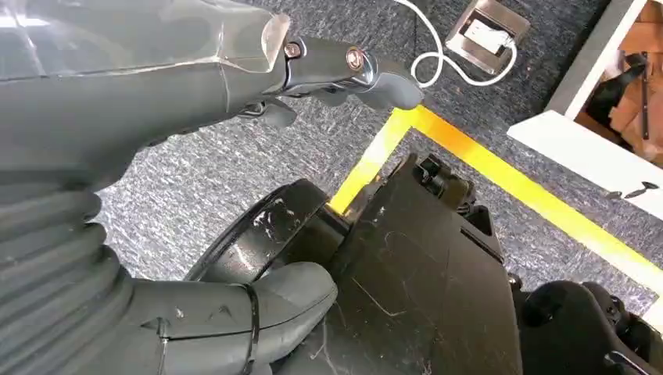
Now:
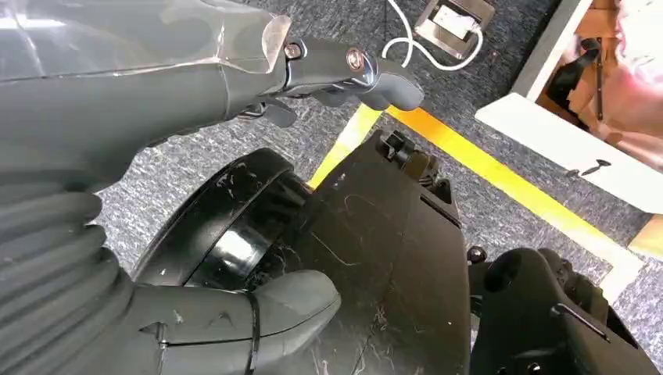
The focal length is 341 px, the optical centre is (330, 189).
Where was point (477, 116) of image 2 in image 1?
[509, 133]
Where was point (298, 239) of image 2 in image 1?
[339, 285]
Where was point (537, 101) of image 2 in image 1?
[576, 119]
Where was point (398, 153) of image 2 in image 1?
[433, 178]
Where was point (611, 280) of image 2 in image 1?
[656, 312]
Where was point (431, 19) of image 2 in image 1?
[462, 33]
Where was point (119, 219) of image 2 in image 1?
[146, 228]
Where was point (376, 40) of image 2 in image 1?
[405, 54]
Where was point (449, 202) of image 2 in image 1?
[489, 234]
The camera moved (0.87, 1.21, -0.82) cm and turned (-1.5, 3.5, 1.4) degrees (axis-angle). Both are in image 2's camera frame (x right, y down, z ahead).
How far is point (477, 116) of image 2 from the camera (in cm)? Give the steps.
Match in image 1: (509, 133)
Lens distortion: small
With the camera's turn undone = (509, 133) rotated by (1.5, -3.5, -1.4) degrees = (483, 122)
Disparity in x = 483 - 477 = 6 px, too small to triangulate
Estimated depth ~ 63.9 cm
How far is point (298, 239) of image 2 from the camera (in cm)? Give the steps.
Match in image 1: (339, 285)
Lens distortion: small
With the camera's turn undone = (339, 285) rotated by (1.5, -3.5, -1.4) degrees = (320, 275)
Disparity in y = 275 - 239 = 36 px
Pixels from centre = 275 - 189 = 86 px
Depth = (focal length * move down - pixels from centre * move ahead) / disparity = (341 * 1.21 - 86 * (-0.82)) / 36 = (412.61 - (-70.52)) / 36 = 483.13 / 36 = 13.4 cm
